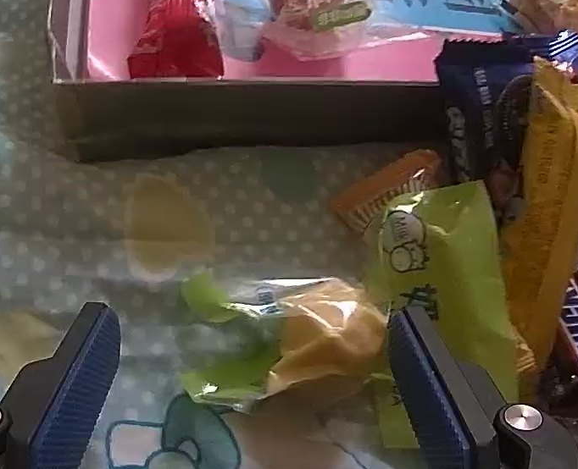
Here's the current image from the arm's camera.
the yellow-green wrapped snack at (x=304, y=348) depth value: 130mm
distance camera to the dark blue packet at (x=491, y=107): 149mm
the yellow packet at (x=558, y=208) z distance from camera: 139mm
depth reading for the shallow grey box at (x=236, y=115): 161mm
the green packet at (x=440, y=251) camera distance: 142mm
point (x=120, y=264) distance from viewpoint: 144mm
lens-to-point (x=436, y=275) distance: 142mm
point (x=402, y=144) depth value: 191mm
